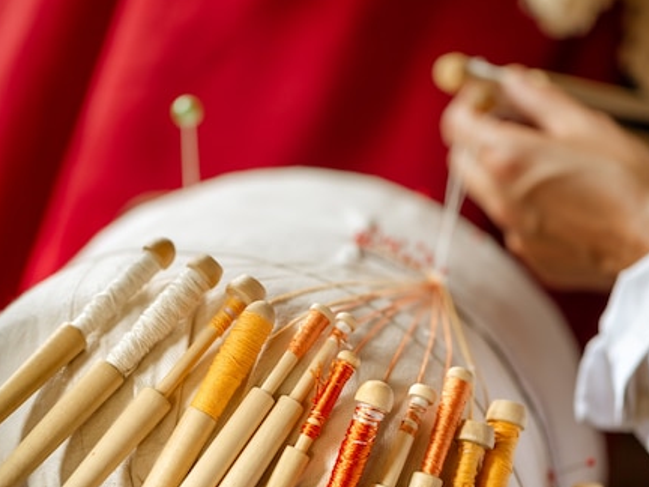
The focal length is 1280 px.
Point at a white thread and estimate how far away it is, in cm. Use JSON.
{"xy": [158, 319], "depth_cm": 34.6}
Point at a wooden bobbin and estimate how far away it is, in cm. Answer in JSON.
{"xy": [104, 457], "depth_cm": 32.6}
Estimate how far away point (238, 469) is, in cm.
32.6
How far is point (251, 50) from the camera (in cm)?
63.3
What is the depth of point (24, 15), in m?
0.617
